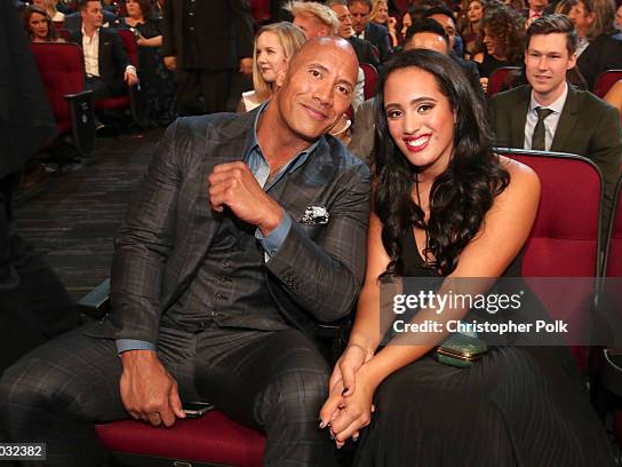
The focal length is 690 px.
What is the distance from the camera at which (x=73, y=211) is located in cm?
438

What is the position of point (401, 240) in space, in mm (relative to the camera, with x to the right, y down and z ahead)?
(236, 19, 1798)

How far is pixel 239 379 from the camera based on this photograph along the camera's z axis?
1.60 metres

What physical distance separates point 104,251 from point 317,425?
2.51 m

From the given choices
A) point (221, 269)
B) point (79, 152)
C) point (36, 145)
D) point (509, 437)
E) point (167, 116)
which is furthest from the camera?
point (167, 116)

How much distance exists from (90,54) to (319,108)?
4.80 metres

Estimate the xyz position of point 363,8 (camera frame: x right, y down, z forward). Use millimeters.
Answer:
(403, -1741, 5364)

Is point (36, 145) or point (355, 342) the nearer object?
point (355, 342)

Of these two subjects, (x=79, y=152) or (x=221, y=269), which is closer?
(x=221, y=269)

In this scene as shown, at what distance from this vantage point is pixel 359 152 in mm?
2534

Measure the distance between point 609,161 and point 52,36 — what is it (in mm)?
4281

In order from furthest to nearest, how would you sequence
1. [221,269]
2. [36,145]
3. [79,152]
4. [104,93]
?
[104,93]
[79,152]
[36,145]
[221,269]

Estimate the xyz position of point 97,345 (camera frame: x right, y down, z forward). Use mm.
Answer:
(-512, 268, 1668)

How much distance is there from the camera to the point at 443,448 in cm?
142

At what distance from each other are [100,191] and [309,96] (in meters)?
3.39

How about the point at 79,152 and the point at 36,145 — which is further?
the point at 79,152

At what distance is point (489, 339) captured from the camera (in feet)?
5.49

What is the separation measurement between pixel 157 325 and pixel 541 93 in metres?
1.80

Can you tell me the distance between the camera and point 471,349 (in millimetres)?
1553

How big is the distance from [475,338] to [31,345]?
1.28 m

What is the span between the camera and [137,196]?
1785 millimetres

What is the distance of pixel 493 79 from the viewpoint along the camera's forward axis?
12.2 ft

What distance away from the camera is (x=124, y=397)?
1560mm
